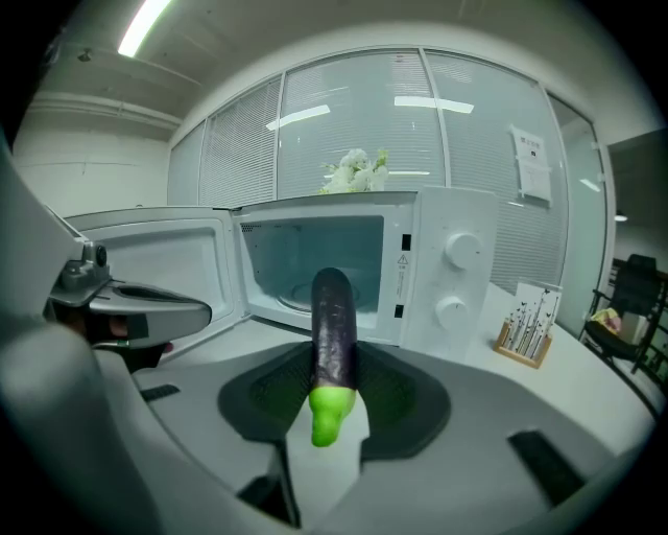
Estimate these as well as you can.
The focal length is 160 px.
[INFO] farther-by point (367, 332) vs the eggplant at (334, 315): 5.0 inches
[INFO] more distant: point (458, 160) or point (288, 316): point (458, 160)
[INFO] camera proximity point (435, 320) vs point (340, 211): point (435, 320)
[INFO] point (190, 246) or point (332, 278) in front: point (332, 278)
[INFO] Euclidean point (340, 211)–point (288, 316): 8.5 inches
